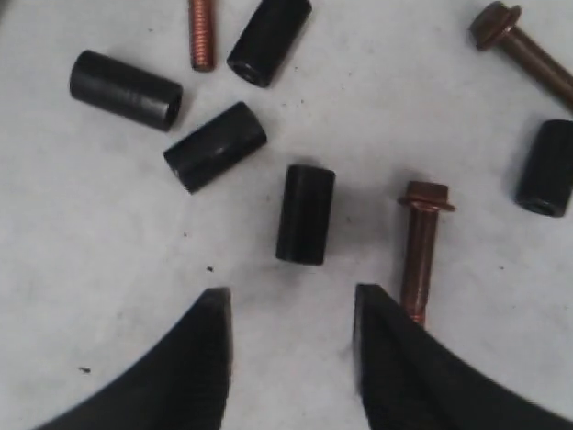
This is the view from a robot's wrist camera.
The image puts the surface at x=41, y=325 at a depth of 16.8 cm.
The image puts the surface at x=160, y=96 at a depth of 16.1 cm.
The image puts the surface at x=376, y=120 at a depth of 19.0 cm.
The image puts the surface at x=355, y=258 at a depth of 18.5 cm.
